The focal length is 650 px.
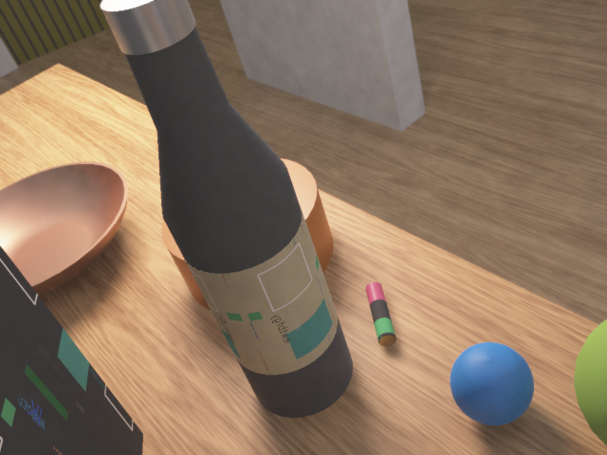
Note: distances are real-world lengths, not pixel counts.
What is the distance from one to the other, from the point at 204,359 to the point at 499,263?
114.9cm

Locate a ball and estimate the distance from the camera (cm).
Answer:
[491, 383], 30.2 cm

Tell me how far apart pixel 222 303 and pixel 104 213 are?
11.02 inches

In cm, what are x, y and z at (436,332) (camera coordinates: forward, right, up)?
(37.8, 7.7, -6.1)

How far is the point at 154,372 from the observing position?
0.411 metres

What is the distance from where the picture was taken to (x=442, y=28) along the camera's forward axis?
235.7 cm

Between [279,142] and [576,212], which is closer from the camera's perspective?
[576,212]

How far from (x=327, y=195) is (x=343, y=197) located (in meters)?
1.270

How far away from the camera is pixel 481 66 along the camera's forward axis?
6.859ft

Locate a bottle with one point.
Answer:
(234, 216)

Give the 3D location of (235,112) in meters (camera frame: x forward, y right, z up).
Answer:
(0.271, -0.028, 0.048)

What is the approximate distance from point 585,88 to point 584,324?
169.4 cm

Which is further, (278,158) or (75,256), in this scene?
(75,256)

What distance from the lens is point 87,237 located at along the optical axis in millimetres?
536

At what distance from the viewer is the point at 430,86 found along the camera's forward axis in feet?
6.826

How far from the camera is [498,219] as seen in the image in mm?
1550

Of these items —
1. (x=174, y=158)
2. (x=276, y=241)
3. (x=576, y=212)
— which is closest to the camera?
(x=174, y=158)

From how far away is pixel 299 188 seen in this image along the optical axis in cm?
43.6

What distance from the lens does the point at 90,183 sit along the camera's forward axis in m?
0.566
